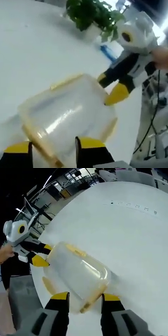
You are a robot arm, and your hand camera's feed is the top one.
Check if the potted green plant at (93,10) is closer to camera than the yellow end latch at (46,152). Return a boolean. False
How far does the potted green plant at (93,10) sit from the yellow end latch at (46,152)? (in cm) Around 58.9 cm.
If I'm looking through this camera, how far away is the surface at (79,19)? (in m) Around 0.554 m.
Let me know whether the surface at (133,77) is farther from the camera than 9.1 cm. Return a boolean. True
